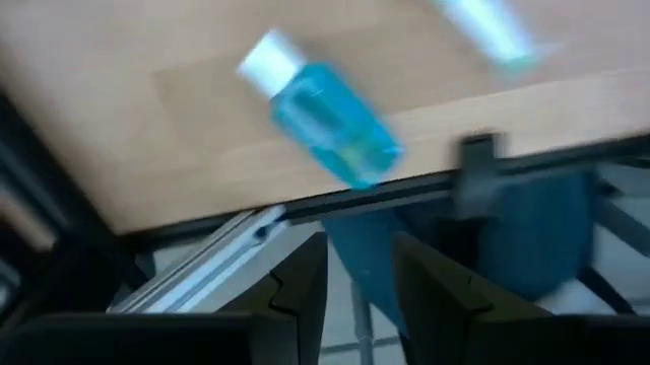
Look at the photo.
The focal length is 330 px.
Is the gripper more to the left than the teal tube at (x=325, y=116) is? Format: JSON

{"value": false}

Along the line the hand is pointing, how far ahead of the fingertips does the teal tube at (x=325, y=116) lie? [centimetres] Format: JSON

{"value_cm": 6.4}

